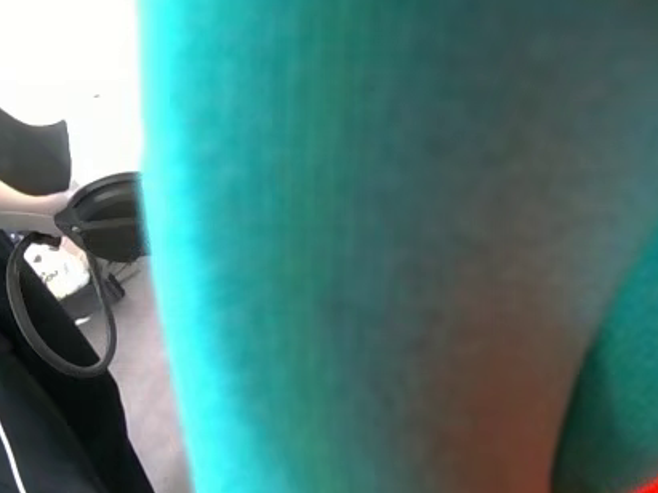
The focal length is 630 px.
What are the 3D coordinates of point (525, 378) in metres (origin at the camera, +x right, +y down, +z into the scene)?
(0.019, 0.013, 0.060)

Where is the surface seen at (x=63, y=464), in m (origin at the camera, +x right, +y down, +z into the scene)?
(-0.395, 0.325, 0.935)

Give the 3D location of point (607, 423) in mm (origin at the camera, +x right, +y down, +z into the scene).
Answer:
(30, 19, 65)

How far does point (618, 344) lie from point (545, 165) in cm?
2.3

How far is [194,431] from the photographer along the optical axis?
0.060 meters

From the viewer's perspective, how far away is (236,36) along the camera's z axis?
5.0cm

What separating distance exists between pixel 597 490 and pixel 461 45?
51mm

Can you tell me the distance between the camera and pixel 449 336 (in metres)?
0.056

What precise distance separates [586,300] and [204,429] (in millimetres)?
39

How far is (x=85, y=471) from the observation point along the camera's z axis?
0.961m

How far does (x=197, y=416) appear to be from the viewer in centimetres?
6.0

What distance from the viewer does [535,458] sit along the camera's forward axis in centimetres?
6.2

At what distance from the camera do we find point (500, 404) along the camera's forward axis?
5.9 centimetres

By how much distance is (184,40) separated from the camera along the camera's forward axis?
0.163ft

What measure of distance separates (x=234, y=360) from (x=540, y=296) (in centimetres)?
2.9

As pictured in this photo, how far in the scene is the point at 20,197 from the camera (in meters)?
0.319

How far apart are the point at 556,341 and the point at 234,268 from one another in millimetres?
32
